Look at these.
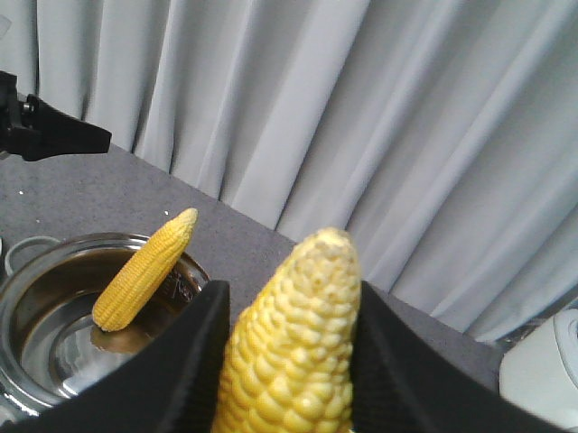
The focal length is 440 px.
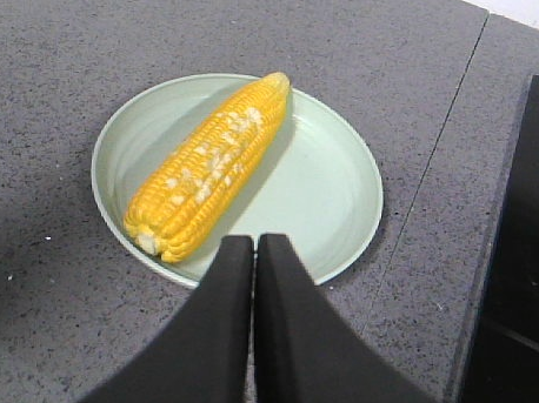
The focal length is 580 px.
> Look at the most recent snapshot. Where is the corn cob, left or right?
Left
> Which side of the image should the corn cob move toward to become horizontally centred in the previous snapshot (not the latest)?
Right
